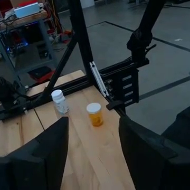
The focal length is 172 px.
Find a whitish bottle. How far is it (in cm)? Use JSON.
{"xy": [60, 101], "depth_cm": 60.4}
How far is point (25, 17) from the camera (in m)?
2.084
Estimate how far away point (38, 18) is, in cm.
207.3
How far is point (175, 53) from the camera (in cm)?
255.6
